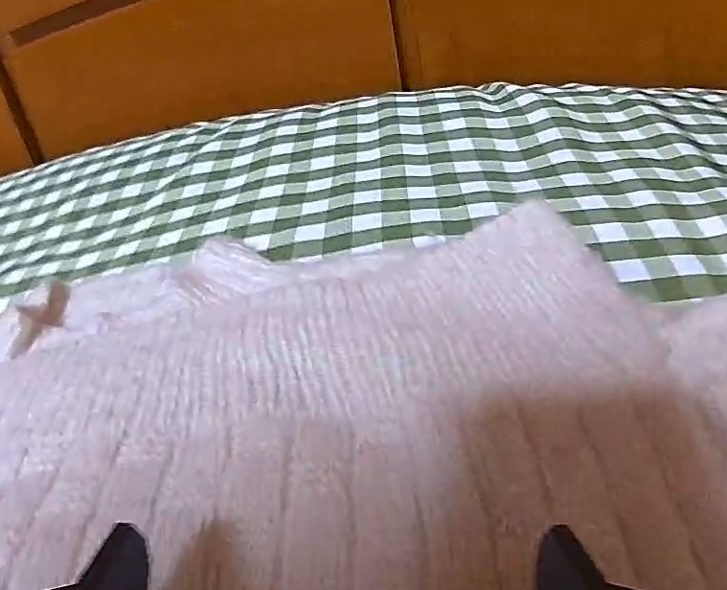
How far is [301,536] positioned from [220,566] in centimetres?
2.0

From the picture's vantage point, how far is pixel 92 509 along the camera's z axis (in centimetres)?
13.9

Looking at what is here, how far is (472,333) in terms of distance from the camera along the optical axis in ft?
0.59

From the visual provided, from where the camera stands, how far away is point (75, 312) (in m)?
0.27

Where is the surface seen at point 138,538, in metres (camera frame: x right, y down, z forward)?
(-0.045, 0.047, 0.104)

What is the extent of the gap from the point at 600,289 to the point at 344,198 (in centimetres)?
16.7

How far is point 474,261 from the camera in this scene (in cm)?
20.6

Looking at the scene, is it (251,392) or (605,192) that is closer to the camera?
(251,392)

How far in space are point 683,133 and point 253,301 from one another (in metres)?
0.31

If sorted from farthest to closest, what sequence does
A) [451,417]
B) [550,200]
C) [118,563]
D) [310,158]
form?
1. [310,158]
2. [550,200]
3. [451,417]
4. [118,563]

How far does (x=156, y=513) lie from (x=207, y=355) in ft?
0.20

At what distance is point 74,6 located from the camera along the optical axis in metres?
0.46

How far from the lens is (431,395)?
16.0 centimetres

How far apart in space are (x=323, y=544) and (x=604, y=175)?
0.26m

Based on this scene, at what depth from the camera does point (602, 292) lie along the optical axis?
0.614 feet

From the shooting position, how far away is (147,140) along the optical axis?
47.6 cm

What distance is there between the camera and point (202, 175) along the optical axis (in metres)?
0.39

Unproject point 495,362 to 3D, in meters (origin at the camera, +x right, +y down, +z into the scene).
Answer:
(0.038, 0.019, 0.168)

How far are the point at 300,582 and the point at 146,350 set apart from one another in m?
0.11

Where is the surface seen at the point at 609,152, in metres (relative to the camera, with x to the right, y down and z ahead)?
(0.147, -0.089, 0.328)

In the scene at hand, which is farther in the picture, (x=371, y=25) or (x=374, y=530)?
(x=371, y=25)

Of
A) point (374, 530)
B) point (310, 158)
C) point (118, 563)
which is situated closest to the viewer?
point (118, 563)

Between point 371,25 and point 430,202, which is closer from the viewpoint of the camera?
point 430,202
